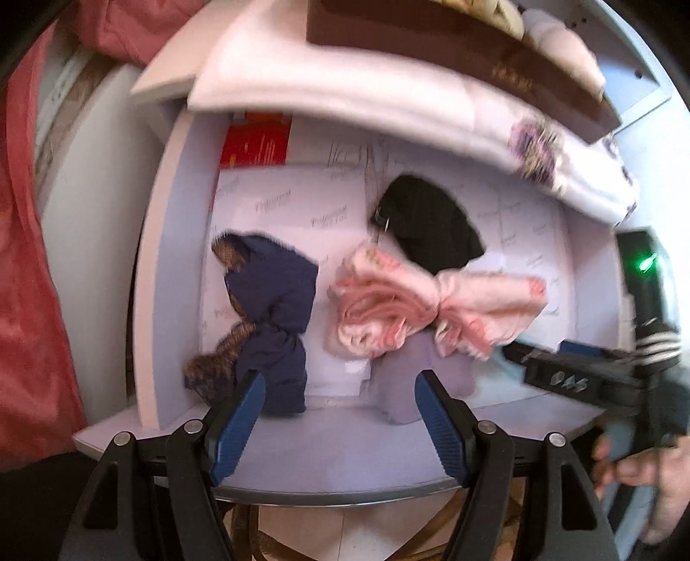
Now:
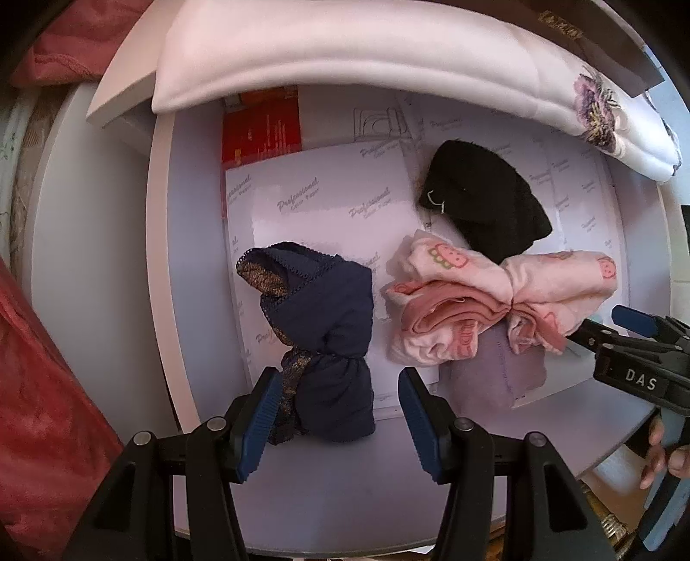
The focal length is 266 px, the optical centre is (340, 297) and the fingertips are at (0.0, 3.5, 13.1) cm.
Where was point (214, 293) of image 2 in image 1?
[189, 268]
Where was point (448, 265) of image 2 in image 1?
[381, 265]
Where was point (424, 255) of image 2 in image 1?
[362, 256]
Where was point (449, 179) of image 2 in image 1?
[396, 202]
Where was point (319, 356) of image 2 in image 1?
[263, 325]
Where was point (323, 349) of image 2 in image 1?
[268, 320]
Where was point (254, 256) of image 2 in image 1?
[228, 237]
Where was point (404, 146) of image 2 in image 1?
[367, 176]
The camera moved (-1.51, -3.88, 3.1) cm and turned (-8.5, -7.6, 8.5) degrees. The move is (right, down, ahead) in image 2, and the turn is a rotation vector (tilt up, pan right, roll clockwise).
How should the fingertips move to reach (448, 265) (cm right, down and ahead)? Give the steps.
Same point in image 1: (381, 265)
Lens distortion: small
With the camera's turn undone = (381, 265) rotated by (8.5, 7.6, -8.5) degrees = (411, 214)
Disparity in y = 214 - 265 = -51 px
Pixels from centre = 214 - 297 = -83 px
Depth = (focal length * move down - pixels from centre * move ahead) / disparity = (266 * (-3.88) - (-83) * 3.1) / (-51) = (-1032.08 - (-257.3)) / (-51) = -774.78 / (-51) = 15.2 cm
Right of the camera ~ 6.6 cm
Down from the camera ~ -1.9 cm
Offset = (right, down, depth) - fingertips = (6.6, -1.9, 15.2) - (0.0, 3.5, 13.1) = (6.6, -5.4, 2.1) cm
If I closed now, would that point be between the fingertips? no
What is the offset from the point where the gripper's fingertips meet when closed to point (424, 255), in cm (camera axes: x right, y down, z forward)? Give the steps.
Same point in image 1: (362, 256)
Lens distortion: small
With the camera's turn undone = (362, 256) rotated by (8.5, 7.6, -8.5) degrees = (390, 208)
Disparity in y = 208 - 255 = -47 px
Pixels from centre = 208 - 297 = -89 px
Depth = (focal length * move down - pixels from centre * move ahead) / disparity = (266 * (-3.88) - (-89) * 3.1) / (-47) = (-1032.08 - (-275.9)) / (-47) = -756.18 / (-47) = 16.1 cm
Right of the camera ~ 5.3 cm
Down from the camera ~ -2.6 cm
Offset = (right, down, depth) - fingertips = (5.3, -2.6, 16.1) - (0.0, 3.5, 13.1) = (5.3, -6.1, 3.0) cm
If I closed now, would that point be between the fingertips? no
